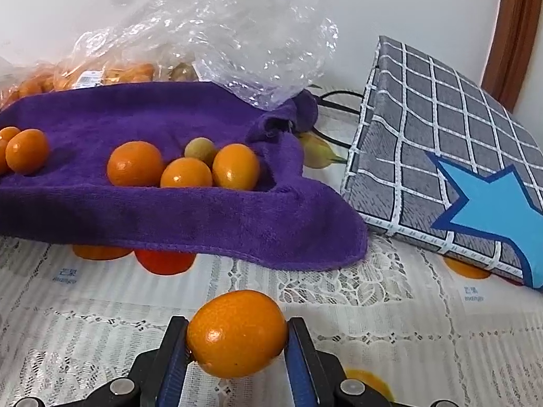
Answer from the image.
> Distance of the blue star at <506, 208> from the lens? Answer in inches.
The blue star at <506, 208> sits about 7.5 in away.
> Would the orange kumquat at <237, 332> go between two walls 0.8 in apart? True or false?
False.
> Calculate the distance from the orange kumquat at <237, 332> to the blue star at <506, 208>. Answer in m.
They're about 0.240 m apart.
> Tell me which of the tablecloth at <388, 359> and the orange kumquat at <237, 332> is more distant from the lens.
The farther one is the tablecloth.
